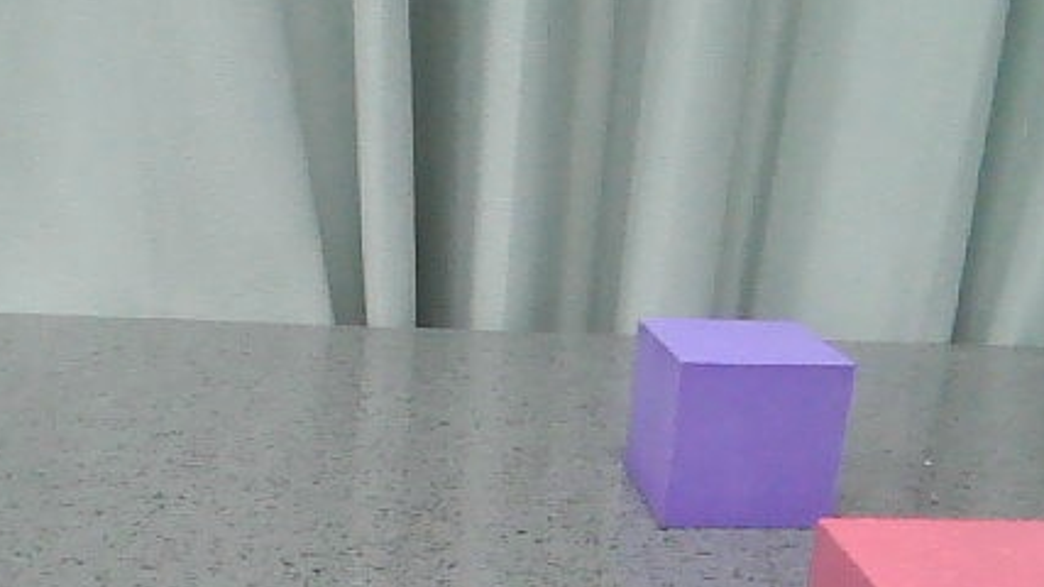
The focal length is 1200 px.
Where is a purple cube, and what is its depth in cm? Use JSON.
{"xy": [739, 412], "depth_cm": 40.0}
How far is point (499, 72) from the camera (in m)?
0.623
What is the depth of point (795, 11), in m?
0.651
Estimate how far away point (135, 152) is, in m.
0.614
